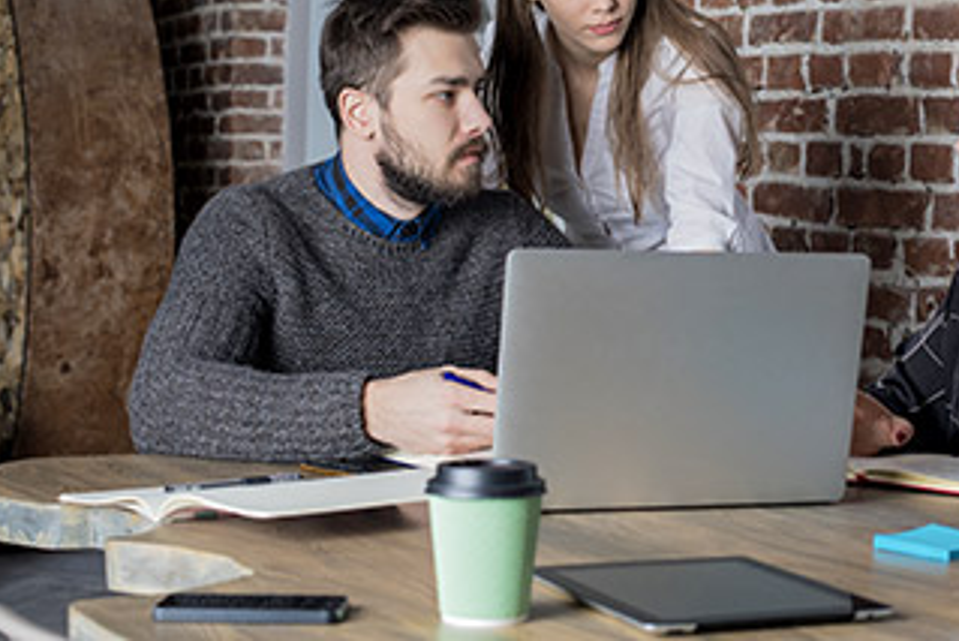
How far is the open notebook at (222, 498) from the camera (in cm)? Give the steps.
Edge pixels: (57, 500), (427, 486)
Real span parallel to the image plane ≈ 36.1 cm
Apparent span = √((427 - 57)² + (500 - 486)²) = 370 px
Focal length ≈ 1820 px
Distance = focal length × real span / apparent span = 1820 × 36.1 / 370 = 177.6 cm
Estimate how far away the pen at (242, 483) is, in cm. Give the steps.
Edge pixels: (163, 489), (303, 476)
Real span parallel to the image plane ≈ 14.6 cm
Apparent span = √((303 - 163)² + (489 - 476)²) = 141 px
Distance = focal length × real span / apparent span = 1820 × 14.6 / 141 = 188.5 cm
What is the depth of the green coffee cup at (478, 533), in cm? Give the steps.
Edge pixels: (486, 459), (486, 628)
Real span parallel to the image plane ≈ 12.3 cm
Apparent span = 628 - 459 = 169 px
Distance = focal length × real span / apparent span = 1820 × 12.3 / 169 = 132.5 cm
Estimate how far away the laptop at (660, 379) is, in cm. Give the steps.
Edge pixels: (497, 374), (858, 374)
Real span parallel to the image plane ≈ 35.1 cm
Apparent span = 858 - 497 = 361 px
Distance = focal length × real span / apparent span = 1820 × 35.1 / 361 = 177.0 cm
